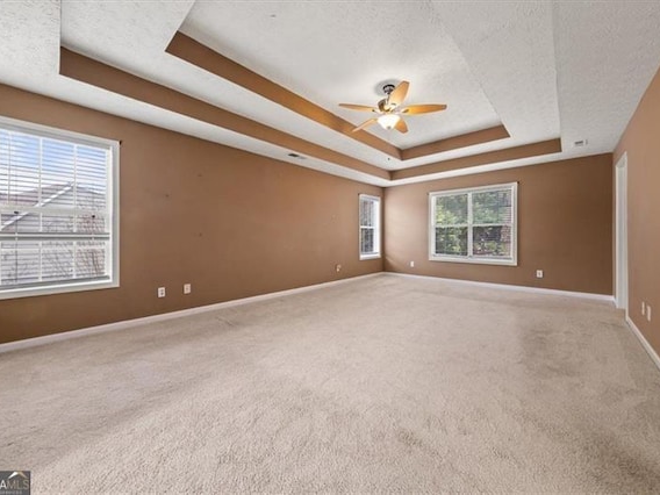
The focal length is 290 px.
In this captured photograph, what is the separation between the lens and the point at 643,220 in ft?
8.71

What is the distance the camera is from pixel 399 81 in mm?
3156

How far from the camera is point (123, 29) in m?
2.12

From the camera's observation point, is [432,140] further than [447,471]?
Yes

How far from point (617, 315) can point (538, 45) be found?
345 centimetres

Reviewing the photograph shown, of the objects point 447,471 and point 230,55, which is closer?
point 447,471

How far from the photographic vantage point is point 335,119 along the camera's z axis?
403cm

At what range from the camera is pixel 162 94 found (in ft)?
9.73

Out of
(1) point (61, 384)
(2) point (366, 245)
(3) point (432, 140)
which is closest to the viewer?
(1) point (61, 384)

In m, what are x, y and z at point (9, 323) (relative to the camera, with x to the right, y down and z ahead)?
(-2.92, 0.69, 2.62)

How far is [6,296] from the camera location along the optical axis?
260 centimetres

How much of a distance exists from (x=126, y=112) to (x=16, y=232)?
1570 mm

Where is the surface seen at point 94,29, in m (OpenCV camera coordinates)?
(-1.76, -1.63, 2.14)

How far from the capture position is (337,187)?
20.0ft

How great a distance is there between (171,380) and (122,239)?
2.00m

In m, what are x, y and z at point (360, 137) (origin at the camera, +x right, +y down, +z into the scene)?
(0.49, -1.74, 4.56)

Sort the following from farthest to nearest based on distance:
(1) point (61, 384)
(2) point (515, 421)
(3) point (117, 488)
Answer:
1. (1) point (61, 384)
2. (2) point (515, 421)
3. (3) point (117, 488)

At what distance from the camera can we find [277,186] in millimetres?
4890

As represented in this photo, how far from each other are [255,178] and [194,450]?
3.83 metres

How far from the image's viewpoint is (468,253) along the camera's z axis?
19.7 feet

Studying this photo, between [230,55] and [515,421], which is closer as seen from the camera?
[515,421]

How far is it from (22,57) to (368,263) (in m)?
6.09

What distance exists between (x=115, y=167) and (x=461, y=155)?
5283mm
